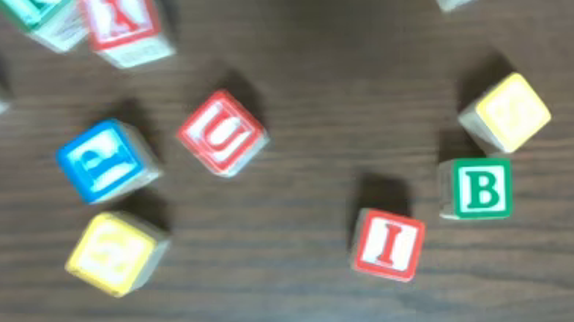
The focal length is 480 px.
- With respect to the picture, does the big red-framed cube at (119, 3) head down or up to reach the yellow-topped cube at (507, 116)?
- Down.
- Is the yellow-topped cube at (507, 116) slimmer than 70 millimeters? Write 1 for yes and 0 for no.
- 1
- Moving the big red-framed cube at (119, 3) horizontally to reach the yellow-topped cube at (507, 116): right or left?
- Right.
